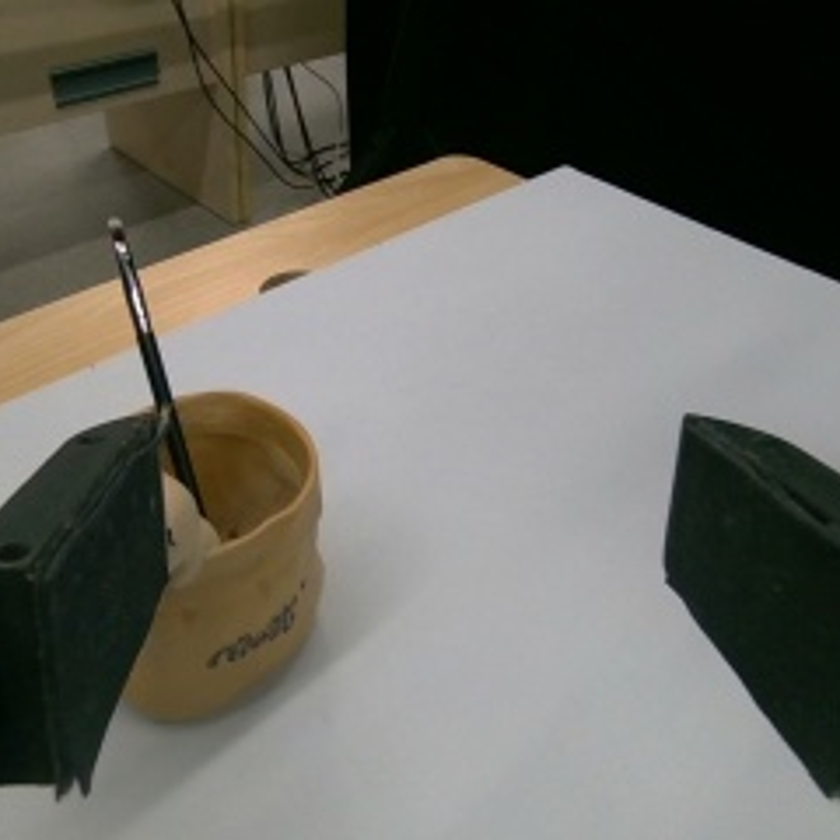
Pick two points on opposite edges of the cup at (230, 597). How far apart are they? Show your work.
True size ≈ 10.1 cm
Edge pixels: (209, 714), (265, 404)
Size in the image = sqrt((265 - 209)^2 + (714 - 404)^2) = 315 px
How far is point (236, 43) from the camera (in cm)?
153.3
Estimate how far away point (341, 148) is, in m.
1.965
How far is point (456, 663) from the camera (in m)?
0.268
